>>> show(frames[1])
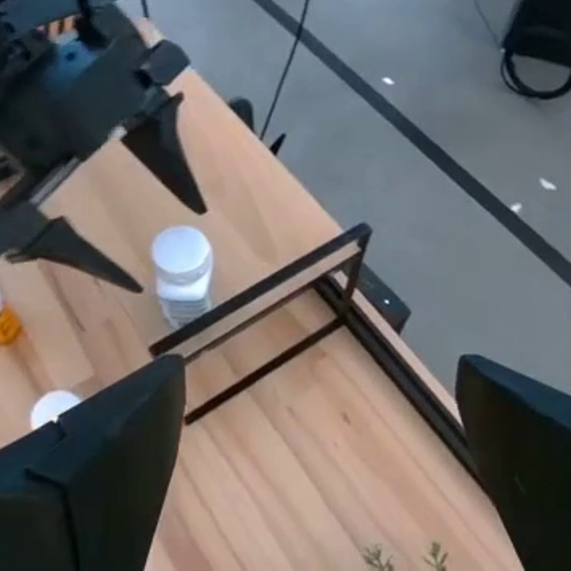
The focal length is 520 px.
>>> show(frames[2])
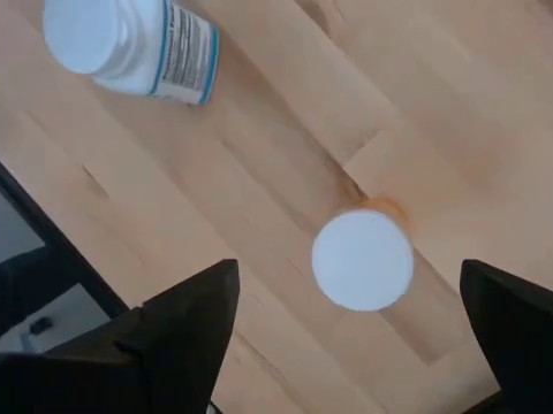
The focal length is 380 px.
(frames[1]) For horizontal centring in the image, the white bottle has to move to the right.
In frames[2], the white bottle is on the left.
